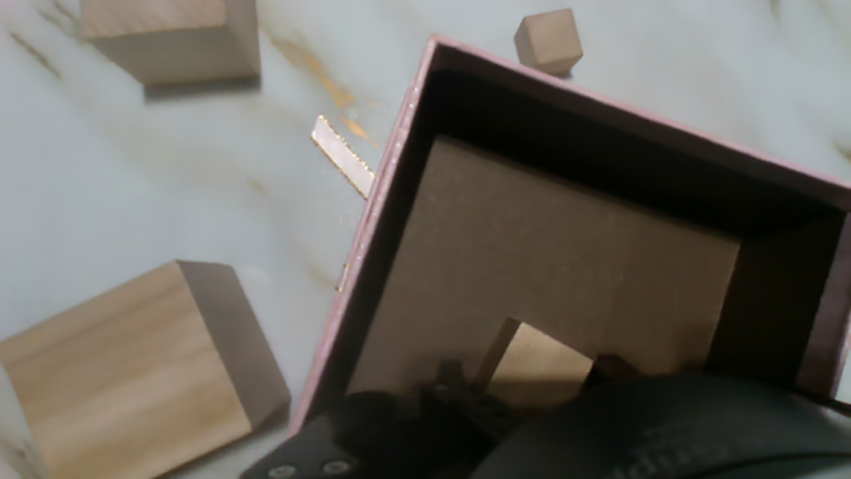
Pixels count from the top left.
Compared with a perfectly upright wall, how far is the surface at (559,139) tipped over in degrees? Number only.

3

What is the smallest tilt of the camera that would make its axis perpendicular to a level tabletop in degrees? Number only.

5

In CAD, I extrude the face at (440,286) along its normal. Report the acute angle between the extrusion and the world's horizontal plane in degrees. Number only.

90

